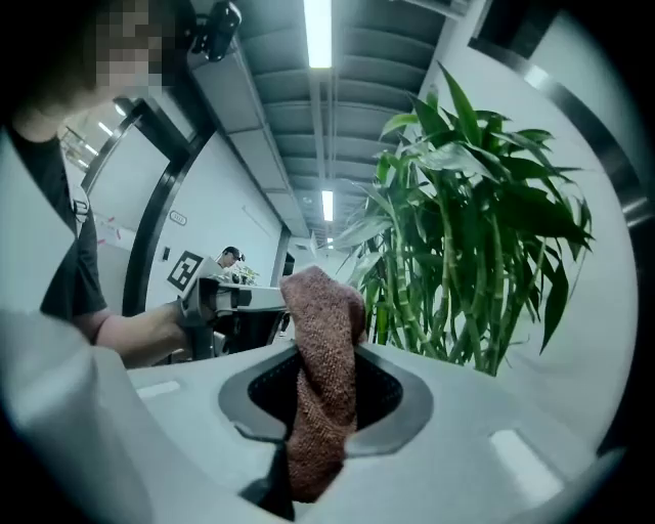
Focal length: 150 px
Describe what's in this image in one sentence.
A fisheye view shows a reddish-brown cloth hanging over a dark opening in a pale gripper, with a leafy green plant to the right and a person in a dark shirt on the left.
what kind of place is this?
It's an indoor space with white walls and long ceiling lights, like an office or workshop.
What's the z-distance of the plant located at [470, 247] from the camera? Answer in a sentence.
The picture puts the plant located at [470, 247] at a depth of 0.20 m.
